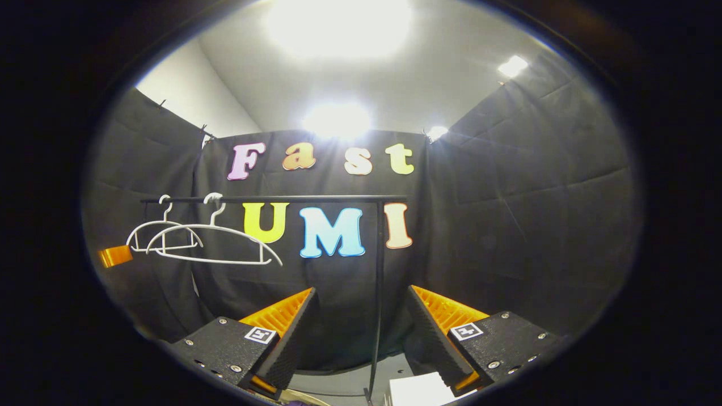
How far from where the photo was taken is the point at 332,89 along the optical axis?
6.660 ft

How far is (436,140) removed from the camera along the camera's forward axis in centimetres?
116.7

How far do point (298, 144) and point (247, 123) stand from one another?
2.085 m

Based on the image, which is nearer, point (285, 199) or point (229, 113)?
point (285, 199)

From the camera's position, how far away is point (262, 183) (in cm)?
105.1

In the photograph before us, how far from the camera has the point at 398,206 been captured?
107.4 centimetres

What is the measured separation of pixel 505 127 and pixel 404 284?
1.068 m

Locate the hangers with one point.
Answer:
[207,243]

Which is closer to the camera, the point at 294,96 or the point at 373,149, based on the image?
the point at 373,149

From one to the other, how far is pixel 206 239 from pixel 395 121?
10.278ft

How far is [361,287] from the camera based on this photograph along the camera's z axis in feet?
2.868

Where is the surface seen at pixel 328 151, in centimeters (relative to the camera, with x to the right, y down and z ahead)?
(-22.4, -40.3, 118.1)

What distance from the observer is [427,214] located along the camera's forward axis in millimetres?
1082

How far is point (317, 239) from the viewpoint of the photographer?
0.951 metres

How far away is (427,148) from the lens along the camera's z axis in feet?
4.197

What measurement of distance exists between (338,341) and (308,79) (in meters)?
2.925

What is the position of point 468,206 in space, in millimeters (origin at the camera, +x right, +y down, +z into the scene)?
(548, 15, 813)

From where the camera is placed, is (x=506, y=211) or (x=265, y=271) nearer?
(x=506, y=211)
